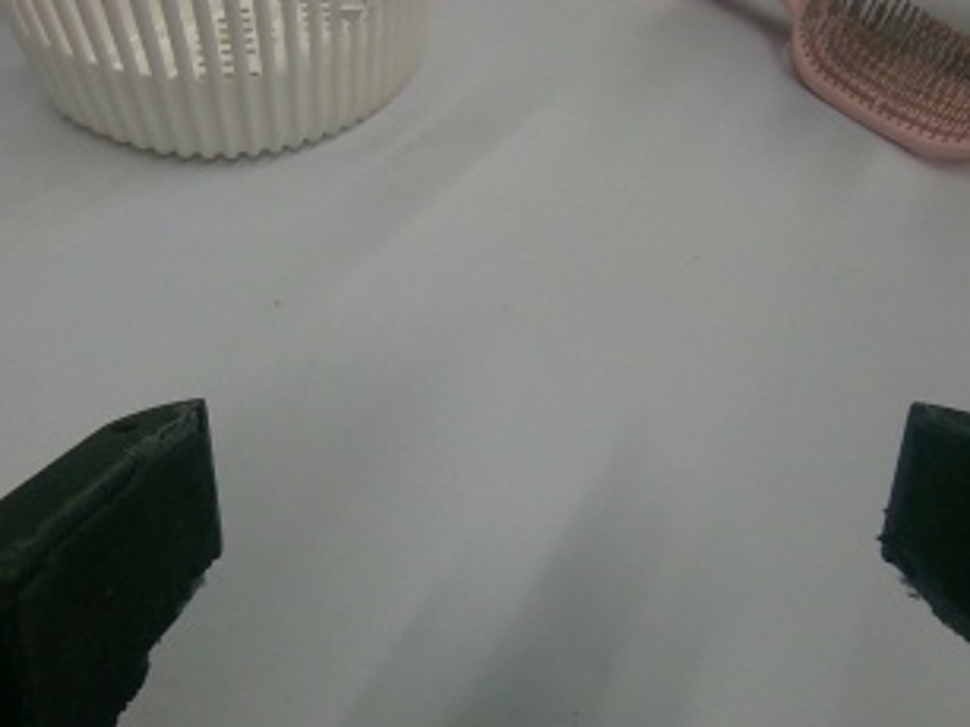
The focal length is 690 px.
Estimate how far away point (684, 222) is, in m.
0.246
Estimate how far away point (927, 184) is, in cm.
28.3
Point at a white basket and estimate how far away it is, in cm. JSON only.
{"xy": [314, 58], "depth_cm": 21.1}
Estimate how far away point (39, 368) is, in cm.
17.4
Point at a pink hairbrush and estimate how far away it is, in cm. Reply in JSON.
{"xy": [955, 99], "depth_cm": 29.2}
